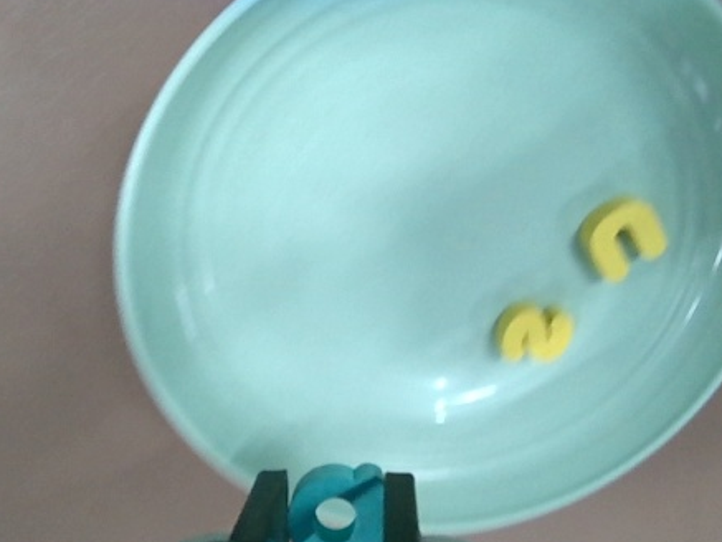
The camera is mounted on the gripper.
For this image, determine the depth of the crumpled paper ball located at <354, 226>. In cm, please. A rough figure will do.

No crumpled paper ball in this image

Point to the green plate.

<344, 175>

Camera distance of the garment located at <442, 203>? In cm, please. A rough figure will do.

Garment not found

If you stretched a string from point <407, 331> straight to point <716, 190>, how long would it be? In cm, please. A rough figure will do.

11

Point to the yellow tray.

Not visible

